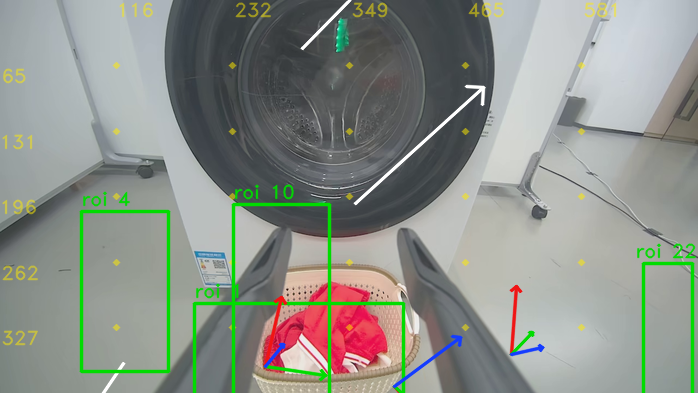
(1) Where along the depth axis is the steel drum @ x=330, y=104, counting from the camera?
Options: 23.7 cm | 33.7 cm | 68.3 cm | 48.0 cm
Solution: 48.0 cm
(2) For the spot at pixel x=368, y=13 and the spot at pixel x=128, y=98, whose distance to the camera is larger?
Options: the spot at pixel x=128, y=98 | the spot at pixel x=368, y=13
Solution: the spot at pixel x=128, y=98
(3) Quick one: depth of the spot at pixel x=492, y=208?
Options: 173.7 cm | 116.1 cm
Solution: 116.1 cm
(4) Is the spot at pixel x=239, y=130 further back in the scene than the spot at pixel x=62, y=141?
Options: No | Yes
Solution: No
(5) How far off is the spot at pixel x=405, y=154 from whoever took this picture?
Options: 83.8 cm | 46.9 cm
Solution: 46.9 cm
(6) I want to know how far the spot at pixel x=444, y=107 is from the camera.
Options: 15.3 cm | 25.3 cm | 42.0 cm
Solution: 42.0 cm
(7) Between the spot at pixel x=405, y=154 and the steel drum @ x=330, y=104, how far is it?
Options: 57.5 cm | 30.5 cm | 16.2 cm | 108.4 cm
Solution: 16.2 cm
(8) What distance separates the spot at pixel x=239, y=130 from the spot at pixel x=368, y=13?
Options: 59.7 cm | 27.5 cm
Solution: 27.5 cm
